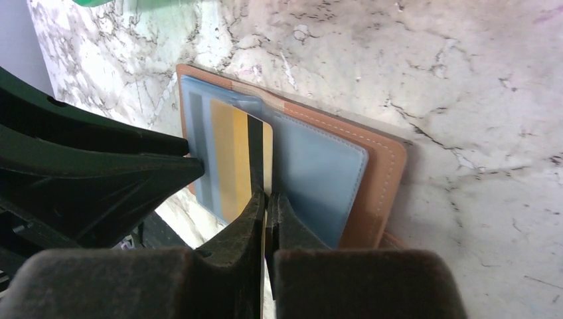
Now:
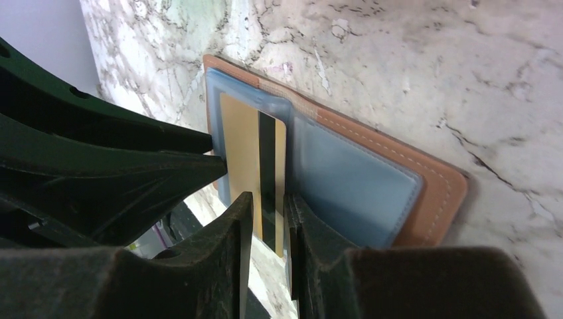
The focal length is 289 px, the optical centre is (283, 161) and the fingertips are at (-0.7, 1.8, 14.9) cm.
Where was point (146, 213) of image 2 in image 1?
[127, 216]
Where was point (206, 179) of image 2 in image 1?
[185, 179]
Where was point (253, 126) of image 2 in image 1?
[229, 124]
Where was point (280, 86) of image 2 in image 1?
[251, 86]
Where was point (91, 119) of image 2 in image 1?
[74, 127]
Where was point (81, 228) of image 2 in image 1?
[65, 231]
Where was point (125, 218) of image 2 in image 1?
[108, 221]
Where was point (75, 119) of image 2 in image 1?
[58, 128]
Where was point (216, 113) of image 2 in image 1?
[191, 117]
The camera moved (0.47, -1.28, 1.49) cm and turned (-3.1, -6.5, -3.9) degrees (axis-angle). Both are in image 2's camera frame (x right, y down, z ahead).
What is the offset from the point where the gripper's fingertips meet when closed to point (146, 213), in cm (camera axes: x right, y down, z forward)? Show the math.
In image 1: (127, 216)
Lens distortion: small
Corrected for the turn = (127, 216) rotated by (3.1, 6.5, 3.9) degrees = (165, 189)
Parallax in y = 189 - 213 = -24 px
Pixels from centre = 189 - 161 = 28 px
Depth = (focal length · move down - pixels from centre · move ahead) / parallax = (289 · (-1.28) - 28 · 1.49) / (-24) = (-369.92 - 41.72) / (-24) = -411.64 / (-24) = 17.2 cm
Right of the camera = (x - centre x) · depth / focal length = (146 - 283) · 17.2 / 289 = -8.2 cm
Down from the camera = (y - centre y) · depth / focal length = (213 - 161) · 17.2 / 289 = 3.1 cm
Offset = (right, down, depth) - fingertips = (-8.2, 3.1, 17.2) - (-0.7, 1.8, 14.9) = (-7.5, 1.3, 2.3) cm
Between the fingers? no
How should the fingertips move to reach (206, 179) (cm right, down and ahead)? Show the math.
In image 1: (185, 179)
Lens distortion: small
Corrected for the turn = (185, 179) rotated by (3.1, 6.5, 3.9) degrees = (220, 158)
Parallax in y = 158 - 179 = -21 px
Pixels from centre = 158 - 161 = -3 px
Depth = (focal length · move down - pixels from centre · move ahead) / parallax = (289 · (-1.28) - (-3) · 1.49) / (-21) = (-369.92 - (-4.47)) / (-21) = -365.45 / (-21) = 17.4 cm
Right of the camera = (x - centre x) · depth / focal length = (206 - 283) · 17.4 / 289 = -4.6 cm
Down from the camera = (y - centre y) · depth / focal length = (179 - 161) · 17.4 / 289 = 1.1 cm
Offset = (right, down, depth) - fingertips = (-4.6, 1.1, 17.4) - (-0.7, 1.8, 14.9) = (-3.9, -0.7, 2.5) cm
Between the fingers? no
